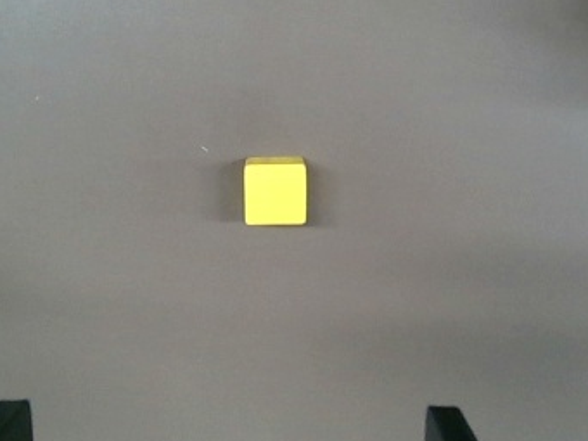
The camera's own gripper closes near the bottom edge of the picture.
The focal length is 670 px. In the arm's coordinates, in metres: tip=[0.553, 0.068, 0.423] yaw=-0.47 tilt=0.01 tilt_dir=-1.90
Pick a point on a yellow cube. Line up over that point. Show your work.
Yellow cube: pixel (272, 177)
Spot straight below the gripper: (260, 193)
Offset right in the image ≈ 0.009 m
Offset up in the image ≈ 0.013 m
Image right, in the arm's axes = (cos(yaw), sin(yaw)) = (cos(-0.47), sin(-0.47)) = (0.892, -0.453)
Image up, in the arm's axes = (-sin(yaw), cos(yaw)) = (0.453, 0.892)
Move = offset right × image right + offset up × image up = 0.009 × (0.892, -0.453) + 0.013 × (0.453, 0.892) = (0.014, 0.008) m
New position = tip + move = (0.553, 0.068) + (0.014, 0.008) = (0.567, 0.076) m
Distance to move = √(0.014² + 0.008²) = 0.016 m
Lined up to begin with (within 0.02 m)? 0.016 < 0.02, so yes
